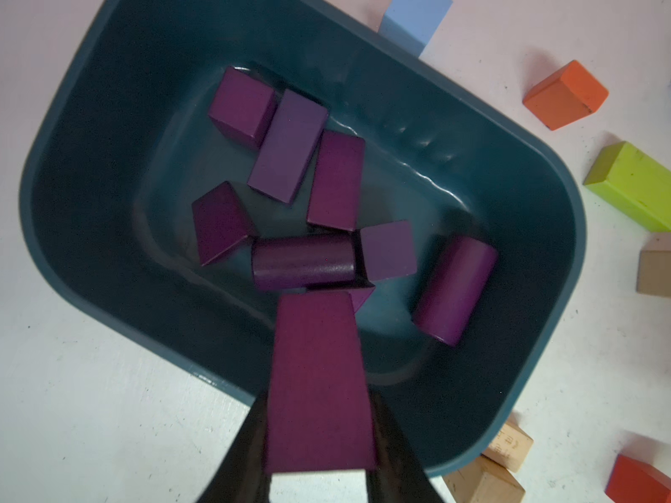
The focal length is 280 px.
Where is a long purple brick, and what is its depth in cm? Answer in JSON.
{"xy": [318, 411], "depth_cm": 8.0}
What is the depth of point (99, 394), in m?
0.191
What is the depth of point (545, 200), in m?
0.142
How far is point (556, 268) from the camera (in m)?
0.143
